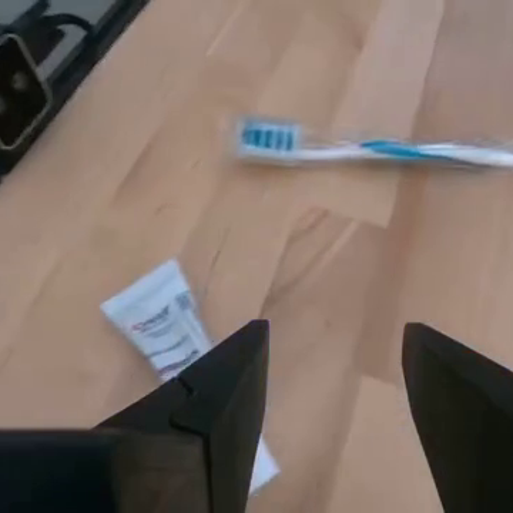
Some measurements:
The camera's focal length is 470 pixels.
If a box is put right beside the white toothpaste tube near (151,312) on its right-hand side in the picture, is it horizontally closer to the toothbrush near (268,136) than the white toothpaste tube near (151,312) is? -> yes
In the camera's image, would moving the white toothpaste tube near (151,312) straight to the left head it toward the toothbrush near (268,136)? -> no
